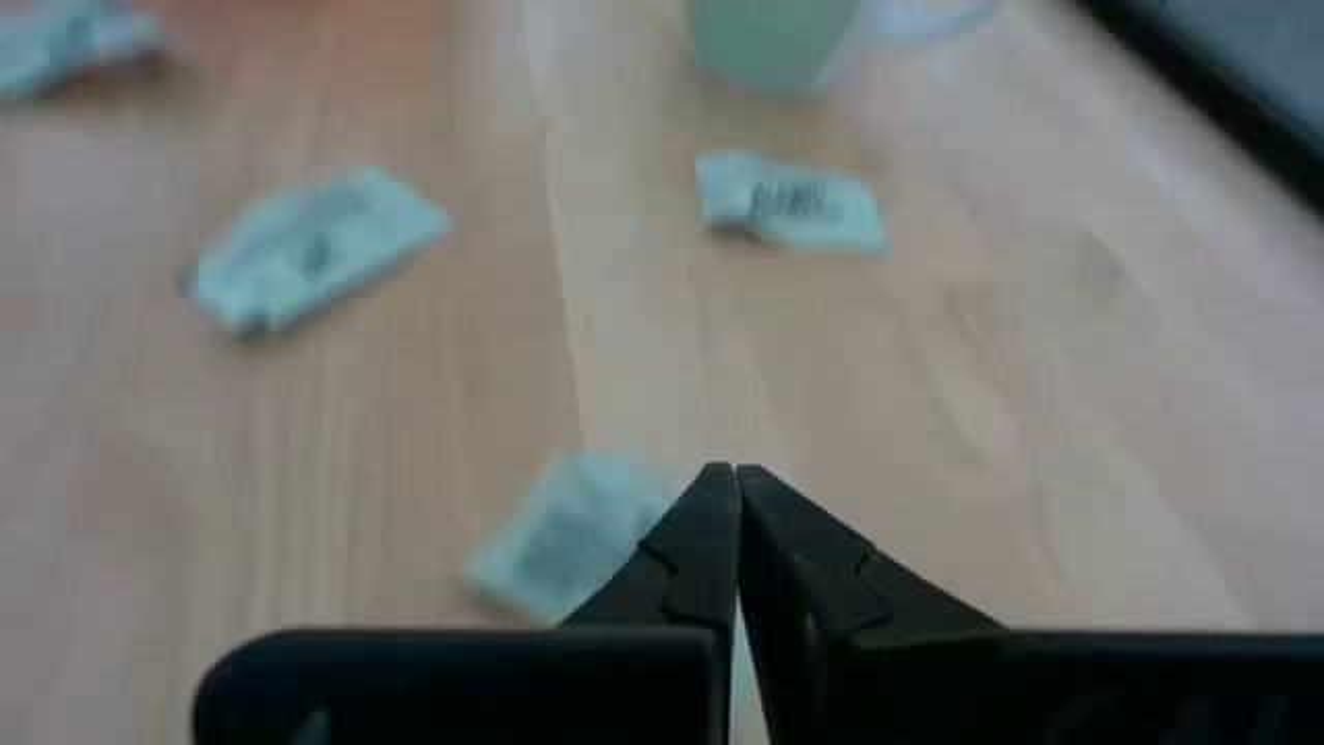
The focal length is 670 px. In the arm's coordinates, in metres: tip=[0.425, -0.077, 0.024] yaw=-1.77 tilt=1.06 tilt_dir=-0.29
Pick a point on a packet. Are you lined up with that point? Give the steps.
Packet: at (555, 537)
Going straight down, the gripper lands at: (693, 572)
Offset right in the image ≈ -0.028 m
Offset up in the image ≈ 0.006 m
Image right, in the arm's axes = (cos(yaw), sin(yaw)) = (cos(-1.77), sin(-1.77)) = (-0.198, -0.980)
Image up, in the arm's axes = (-sin(yaw), cos(yaw)) = (0.980, -0.198)
Move = offset right × image right + offset up × image up = -0.028 × (-0.198, -0.980) + 0.006 × (0.980, -0.198) = (0.011, 0.026) m
Target = tip + move = (0.425, -0.077) + (0.011, 0.026) = (0.436, -0.051) m
Length of the move = √(0.011² + 0.026²) = 0.028 m
Lined up (within 0.02 m)? 0.028 ≥ 0.02, so no
